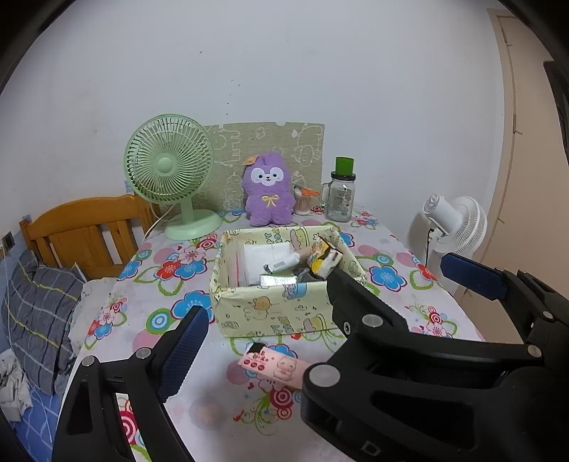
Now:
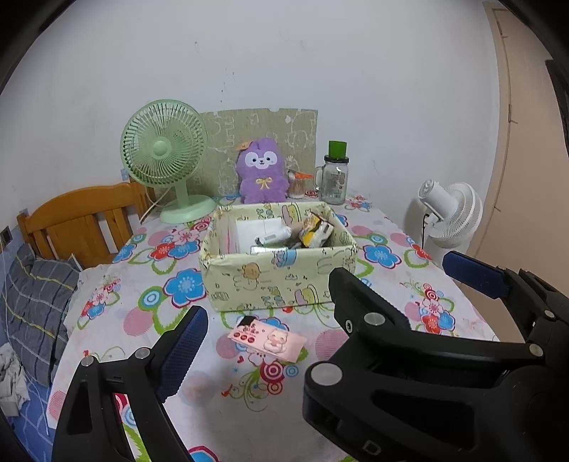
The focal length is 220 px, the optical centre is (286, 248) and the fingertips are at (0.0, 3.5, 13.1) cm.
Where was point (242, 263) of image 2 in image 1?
[253, 296]
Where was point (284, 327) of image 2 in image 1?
[293, 354]
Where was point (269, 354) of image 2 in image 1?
[278, 381]
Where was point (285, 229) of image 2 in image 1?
[294, 256]
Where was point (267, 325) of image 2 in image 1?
[277, 353]
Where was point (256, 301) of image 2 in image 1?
[265, 329]
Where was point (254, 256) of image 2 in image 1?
[265, 290]
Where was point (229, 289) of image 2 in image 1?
[240, 319]
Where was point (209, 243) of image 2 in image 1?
[218, 273]
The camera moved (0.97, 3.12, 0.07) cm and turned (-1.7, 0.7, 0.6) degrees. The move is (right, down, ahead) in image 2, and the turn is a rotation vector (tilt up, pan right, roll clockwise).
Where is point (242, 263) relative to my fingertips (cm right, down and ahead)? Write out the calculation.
Same point in image 1: (253, 296)
Lens distortion: small
Corrected for the turn = (253, 296) rotated by (1.7, -0.7, -0.6) degrees = (251, 290)
Disparity in y = 290 - 263 = 27 px
Pixels from centre = 290 - 248 = 42 px
Depth = (focal length × move down - pixels from centre × move ahead) / disparity = (220 × 3.12 - 42 × 0.07) / 27 = (686.4 - 2.94) / 27 = 683.46 / 27 = 25.3 cm
Right of the camera ≈ -5.2 cm
Down from the camera ≈ 1.8 cm
Offset = (right, down, depth) - fingertips = (-5.2, 1.8, 25.3) - (0.0, 3.5, 13.1) = (-5.2, -1.7, 12.2) cm
Between the fingers? no
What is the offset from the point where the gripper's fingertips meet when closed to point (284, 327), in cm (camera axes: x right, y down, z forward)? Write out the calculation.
Same point in image 1: (293, 354)
Lens distortion: too large to triangulate
Depth ≈ 27.7 cm
Right of the camera ≈ -0.3 cm
Down from the camera ≈ 10.5 cm
Offset = (right, down, depth) - fingertips = (-0.3, 10.5, 27.7) - (0.0, 3.5, 13.1) = (-0.3, 7.0, 14.6) cm
Between the fingers? no
